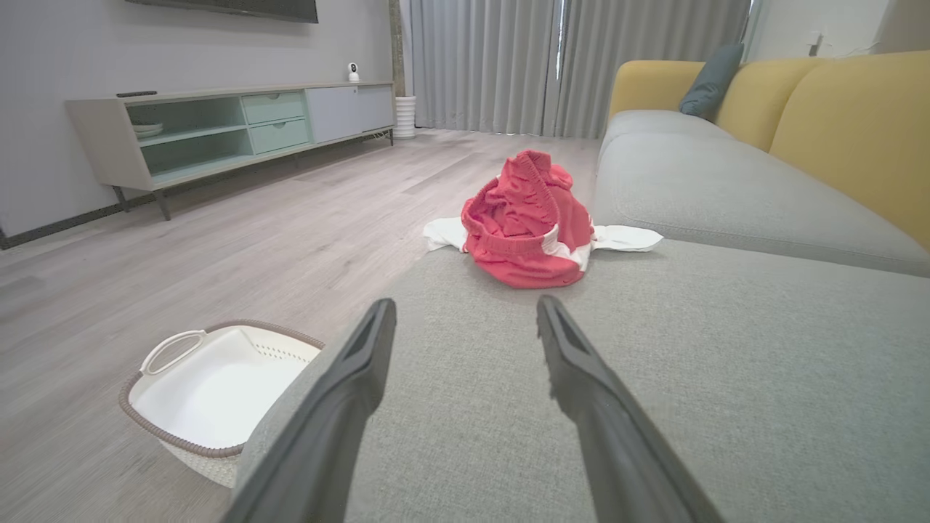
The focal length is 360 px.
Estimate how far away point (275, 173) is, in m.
2.260
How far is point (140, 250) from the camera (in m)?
1.299
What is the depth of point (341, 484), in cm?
6.7
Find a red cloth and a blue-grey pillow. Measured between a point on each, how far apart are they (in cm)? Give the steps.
Red cloth: at (524, 205), depth ≈ 38.7 cm
Blue-grey pillow: at (702, 99), depth ≈ 203.6 cm
Difference across the image ≈ 164.7 cm
Depth difference = 203.6 - 38.7 = 164.9 cm
Total distance = √(difference across the image² + depth difference²) = √(164.7² + 164.9²) = 233.1 cm
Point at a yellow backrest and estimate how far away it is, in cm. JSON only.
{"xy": [854, 126], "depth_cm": 87.7}
